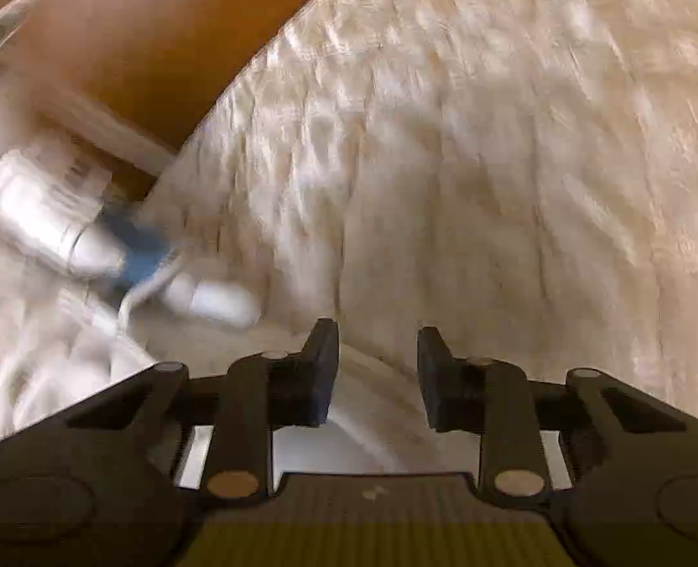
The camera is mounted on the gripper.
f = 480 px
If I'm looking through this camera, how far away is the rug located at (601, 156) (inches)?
6.5 in

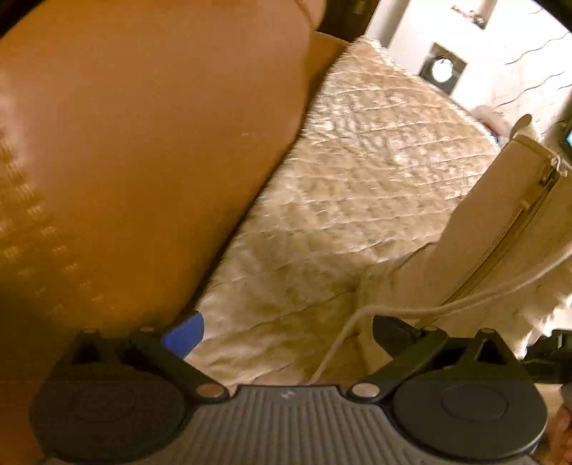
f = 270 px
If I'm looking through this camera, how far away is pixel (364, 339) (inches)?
8.4 in

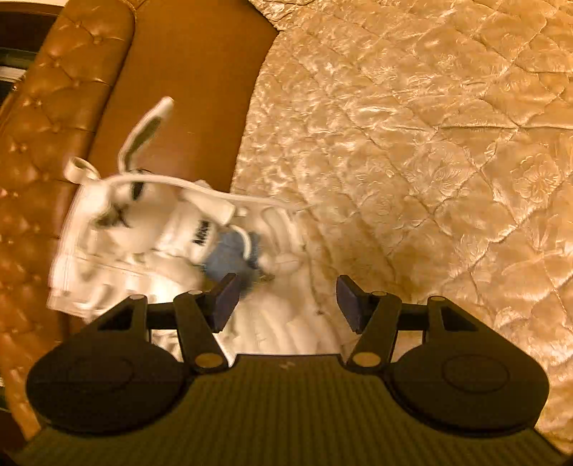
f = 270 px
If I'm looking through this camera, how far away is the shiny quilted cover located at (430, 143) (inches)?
6.6 in

